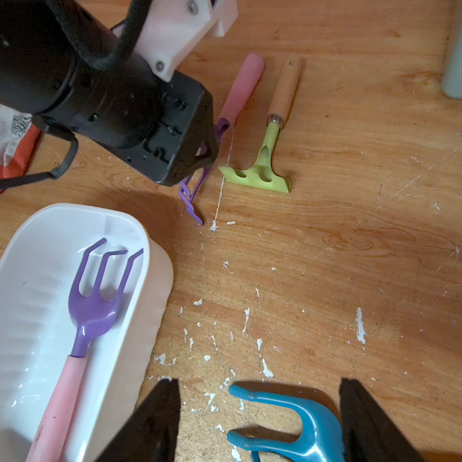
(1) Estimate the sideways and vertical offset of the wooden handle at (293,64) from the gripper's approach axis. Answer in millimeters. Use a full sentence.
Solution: To line the gripper up with the wooden handle at (293,64) in its own frame, it should move 31 mm to the right and 117 mm up.
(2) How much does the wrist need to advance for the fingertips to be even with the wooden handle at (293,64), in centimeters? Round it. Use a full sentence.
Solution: In the pointing direction, the distance still to close between the jaws and the wooden handle at (293,64) is 33 cm.
